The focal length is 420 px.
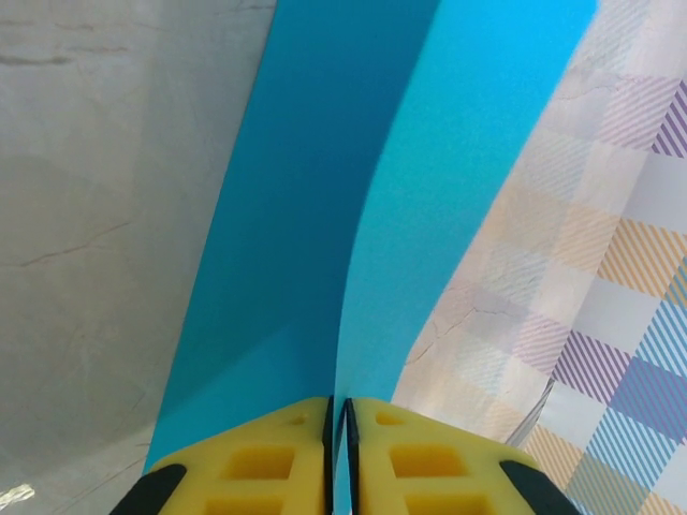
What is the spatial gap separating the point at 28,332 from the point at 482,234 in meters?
0.17

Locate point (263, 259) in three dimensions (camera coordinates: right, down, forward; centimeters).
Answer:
(-1.5, 0.0, 8.7)

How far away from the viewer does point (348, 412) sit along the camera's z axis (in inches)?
3.26

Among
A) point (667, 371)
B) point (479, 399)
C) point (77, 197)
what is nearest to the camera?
point (77, 197)

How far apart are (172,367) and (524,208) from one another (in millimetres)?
194

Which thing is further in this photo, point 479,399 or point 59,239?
point 479,399

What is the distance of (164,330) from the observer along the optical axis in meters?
0.08

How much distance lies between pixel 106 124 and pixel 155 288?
3.0 centimetres

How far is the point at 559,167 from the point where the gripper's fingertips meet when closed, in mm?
215

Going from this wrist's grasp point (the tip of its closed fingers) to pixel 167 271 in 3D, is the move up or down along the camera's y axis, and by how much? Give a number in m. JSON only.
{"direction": "up", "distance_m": 0.033}

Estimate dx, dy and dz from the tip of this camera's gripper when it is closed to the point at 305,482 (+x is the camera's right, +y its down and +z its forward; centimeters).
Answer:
(-0.5, -0.4, -3.5)

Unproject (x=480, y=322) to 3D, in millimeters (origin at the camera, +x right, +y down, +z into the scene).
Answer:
(82, 36, 241)

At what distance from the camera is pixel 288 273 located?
0.291 feet

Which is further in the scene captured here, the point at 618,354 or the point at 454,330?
the point at 618,354

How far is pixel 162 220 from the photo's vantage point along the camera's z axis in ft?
0.25

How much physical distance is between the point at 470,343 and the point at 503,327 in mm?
57

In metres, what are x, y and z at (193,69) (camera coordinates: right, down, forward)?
(-0.024, -0.031, 0.069)

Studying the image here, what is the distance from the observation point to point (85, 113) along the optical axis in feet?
0.20

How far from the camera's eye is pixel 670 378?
0.54m

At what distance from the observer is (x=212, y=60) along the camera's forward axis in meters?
0.07

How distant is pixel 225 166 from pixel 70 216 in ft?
0.09

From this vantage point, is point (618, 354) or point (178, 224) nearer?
point (178, 224)

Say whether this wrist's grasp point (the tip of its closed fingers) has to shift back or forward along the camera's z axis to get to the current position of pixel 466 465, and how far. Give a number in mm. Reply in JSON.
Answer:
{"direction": "back", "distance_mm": 30}

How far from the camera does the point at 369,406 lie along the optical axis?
8.2 cm

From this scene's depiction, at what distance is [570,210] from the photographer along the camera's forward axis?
0.30 m

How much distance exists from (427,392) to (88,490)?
0.547 feet

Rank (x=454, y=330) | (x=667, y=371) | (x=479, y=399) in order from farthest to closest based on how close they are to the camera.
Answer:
(x=667, y=371), (x=479, y=399), (x=454, y=330)
